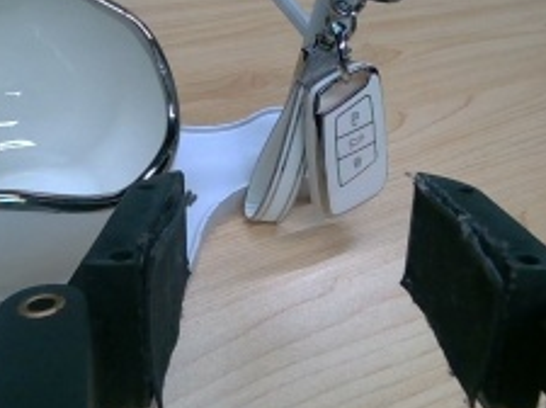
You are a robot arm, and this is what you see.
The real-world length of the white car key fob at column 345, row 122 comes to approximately 6 centimetres.
